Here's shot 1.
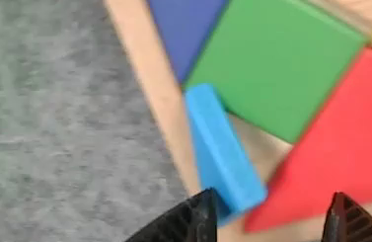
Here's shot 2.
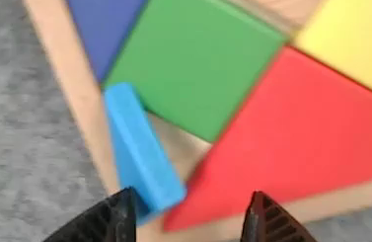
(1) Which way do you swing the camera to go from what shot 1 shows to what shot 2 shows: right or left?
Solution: Right
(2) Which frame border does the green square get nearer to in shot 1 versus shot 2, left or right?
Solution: Right
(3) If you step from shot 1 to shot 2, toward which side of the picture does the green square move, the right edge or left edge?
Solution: Left edge
